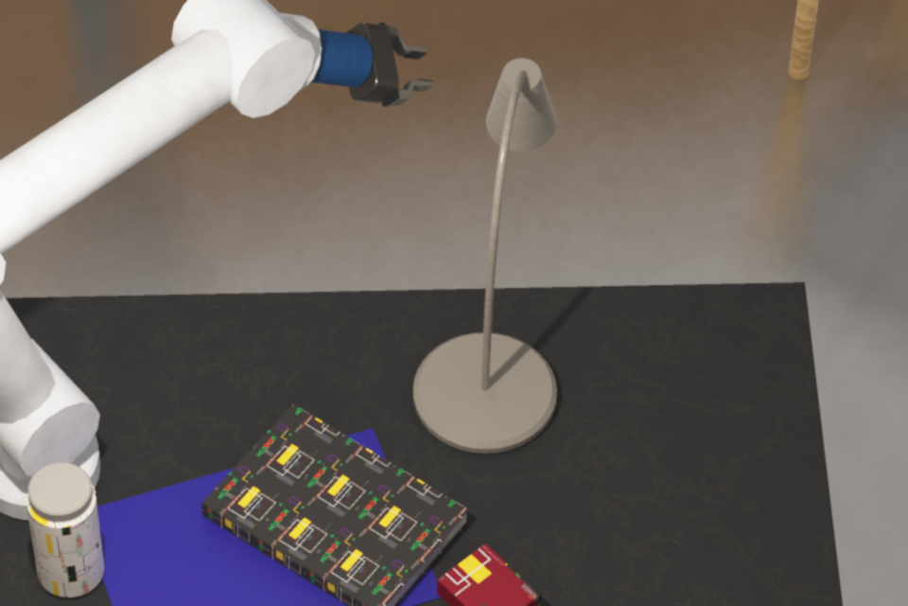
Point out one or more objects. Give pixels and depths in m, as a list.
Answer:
- book [335,512]: 3.684 m

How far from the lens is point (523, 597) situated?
11.871 feet

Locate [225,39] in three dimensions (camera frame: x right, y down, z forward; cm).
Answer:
(-22.7, -26.2, 354.1)

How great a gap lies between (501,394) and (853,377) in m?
0.99

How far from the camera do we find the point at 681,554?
3.69 m

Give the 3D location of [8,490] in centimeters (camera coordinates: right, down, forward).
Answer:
(-46.0, 19.3, 368.4)

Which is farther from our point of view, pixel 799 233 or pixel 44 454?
pixel 799 233

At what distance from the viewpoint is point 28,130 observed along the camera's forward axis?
4.90 metres

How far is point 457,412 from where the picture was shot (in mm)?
3771

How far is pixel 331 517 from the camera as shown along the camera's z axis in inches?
144.89

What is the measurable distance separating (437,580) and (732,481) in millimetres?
342

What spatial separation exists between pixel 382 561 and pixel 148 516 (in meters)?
0.26

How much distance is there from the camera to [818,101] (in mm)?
4945

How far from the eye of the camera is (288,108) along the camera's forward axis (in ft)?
16.16

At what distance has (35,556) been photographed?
3.61 metres

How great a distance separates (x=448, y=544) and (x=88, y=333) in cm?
47.5
